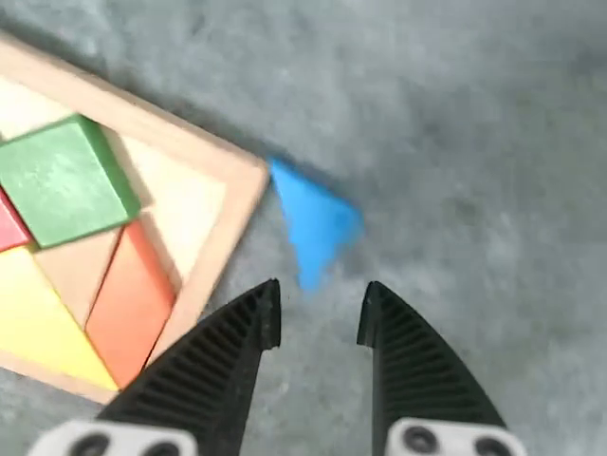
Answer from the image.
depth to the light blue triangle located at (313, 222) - 0.15 m.
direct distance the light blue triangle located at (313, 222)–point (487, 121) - 0.07 m.
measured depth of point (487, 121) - 0.14 m.
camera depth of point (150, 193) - 0.15 m.
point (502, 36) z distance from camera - 0.13 m.
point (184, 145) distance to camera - 0.14 m.
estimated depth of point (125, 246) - 0.15 m.
